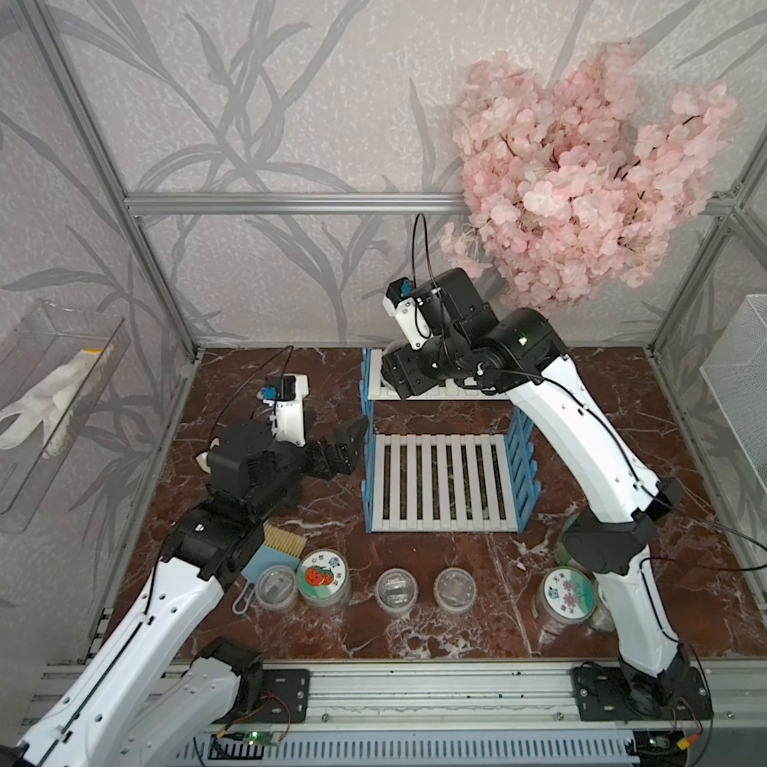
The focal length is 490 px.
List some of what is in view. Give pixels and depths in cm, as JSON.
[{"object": "small clear container", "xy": [276, 587], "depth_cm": 80.0}]
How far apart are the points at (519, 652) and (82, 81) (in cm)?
117.7
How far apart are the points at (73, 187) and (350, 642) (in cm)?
90.3
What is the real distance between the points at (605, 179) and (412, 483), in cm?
61.9
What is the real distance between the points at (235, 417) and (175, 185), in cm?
48.5
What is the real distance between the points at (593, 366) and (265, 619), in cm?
90.0
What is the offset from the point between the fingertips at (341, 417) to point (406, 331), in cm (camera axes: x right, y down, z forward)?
9.5, -11.9, -7.4
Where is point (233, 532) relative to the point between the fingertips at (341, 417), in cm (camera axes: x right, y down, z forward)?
-8.9, 11.0, -20.1
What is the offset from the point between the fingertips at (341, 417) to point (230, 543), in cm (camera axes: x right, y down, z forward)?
-8.9, 11.8, -21.1
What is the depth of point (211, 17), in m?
0.75
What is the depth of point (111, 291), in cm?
96.3
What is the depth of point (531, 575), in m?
0.88
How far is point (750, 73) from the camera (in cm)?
81.1
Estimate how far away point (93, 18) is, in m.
0.74
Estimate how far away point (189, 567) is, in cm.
49.4
